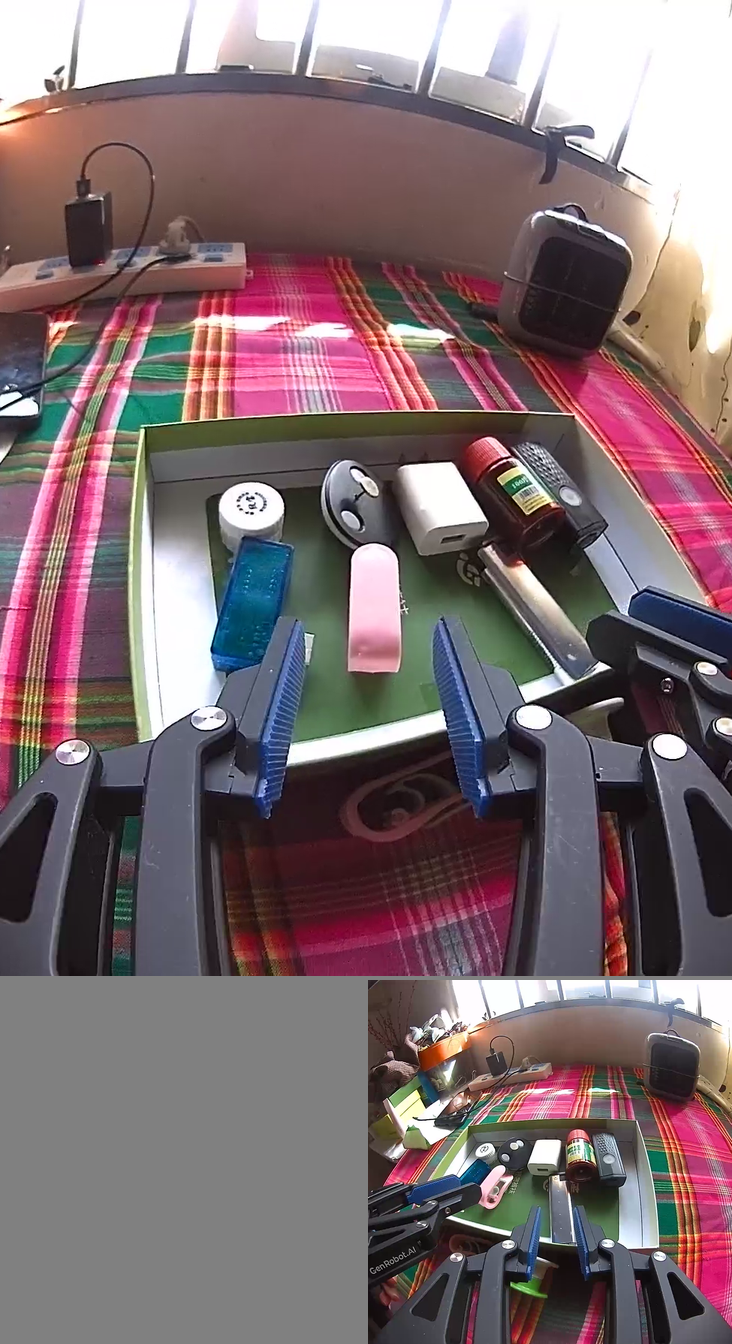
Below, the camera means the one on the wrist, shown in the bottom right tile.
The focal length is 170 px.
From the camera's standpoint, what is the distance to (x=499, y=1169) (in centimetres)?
18.0

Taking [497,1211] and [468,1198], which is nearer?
[468,1198]

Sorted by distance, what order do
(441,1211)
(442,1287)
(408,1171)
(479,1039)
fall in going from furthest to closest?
(479,1039)
(408,1171)
(441,1211)
(442,1287)

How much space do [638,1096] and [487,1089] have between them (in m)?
0.392

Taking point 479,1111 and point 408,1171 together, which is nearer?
point 408,1171

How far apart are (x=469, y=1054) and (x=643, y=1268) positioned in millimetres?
769

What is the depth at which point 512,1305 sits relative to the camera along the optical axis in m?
0.106

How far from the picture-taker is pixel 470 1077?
0.588 meters

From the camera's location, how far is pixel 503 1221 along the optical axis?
0.531 ft

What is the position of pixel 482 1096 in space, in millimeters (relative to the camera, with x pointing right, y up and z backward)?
(-183, 177, -415)

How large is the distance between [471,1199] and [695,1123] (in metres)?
0.343

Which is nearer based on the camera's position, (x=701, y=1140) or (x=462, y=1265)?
(x=462, y=1265)

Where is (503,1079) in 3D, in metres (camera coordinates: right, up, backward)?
(-0.127, 0.225, -0.422)

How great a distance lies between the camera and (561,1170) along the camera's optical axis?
0.611 ft

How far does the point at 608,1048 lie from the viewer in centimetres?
40.5

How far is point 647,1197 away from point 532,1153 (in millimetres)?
129

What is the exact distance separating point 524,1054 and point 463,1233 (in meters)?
0.569

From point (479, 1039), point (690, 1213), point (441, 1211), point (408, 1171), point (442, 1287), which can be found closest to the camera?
point (442, 1287)

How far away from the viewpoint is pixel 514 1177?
19.9 cm

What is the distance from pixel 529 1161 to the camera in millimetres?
184

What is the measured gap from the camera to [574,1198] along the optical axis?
167mm

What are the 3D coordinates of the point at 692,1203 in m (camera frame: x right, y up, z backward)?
(0.151, -0.043, -0.132)

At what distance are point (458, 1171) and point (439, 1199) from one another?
0.409ft
